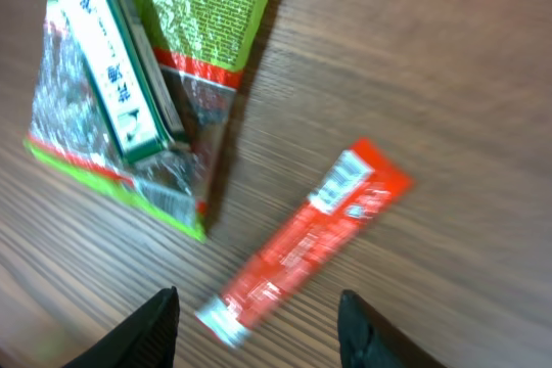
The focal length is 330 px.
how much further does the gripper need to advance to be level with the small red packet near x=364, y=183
8.5 centimeters or so.
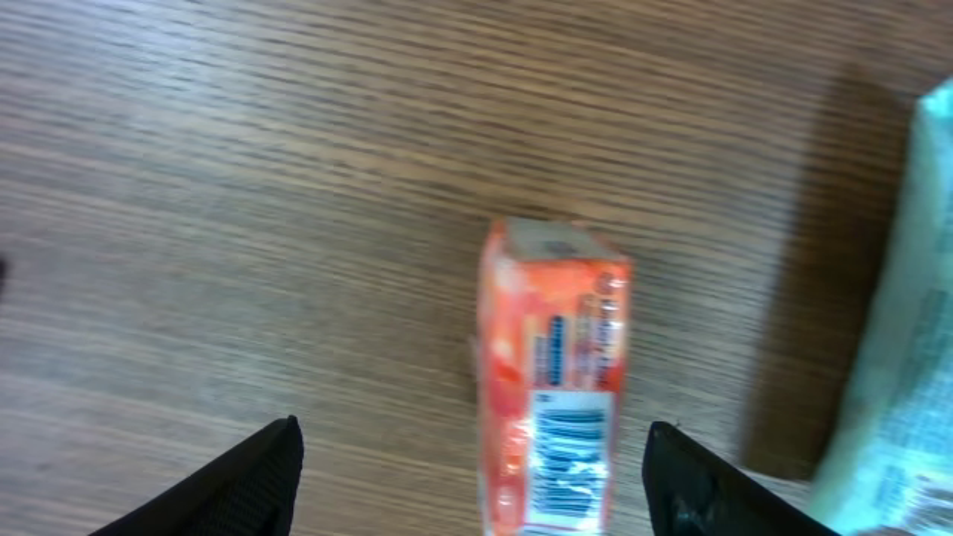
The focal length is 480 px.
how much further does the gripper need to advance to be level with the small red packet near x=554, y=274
0.6 centimeters or so.
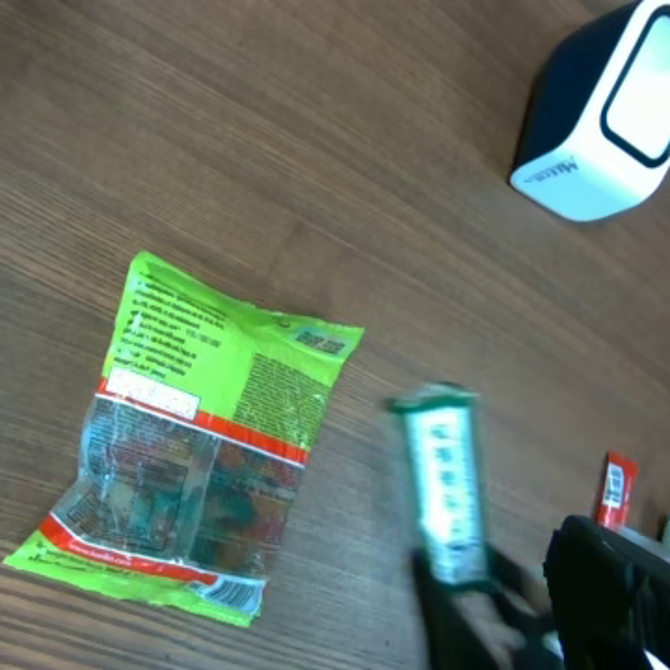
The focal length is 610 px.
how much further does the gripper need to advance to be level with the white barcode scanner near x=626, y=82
33.4 centimeters or so.
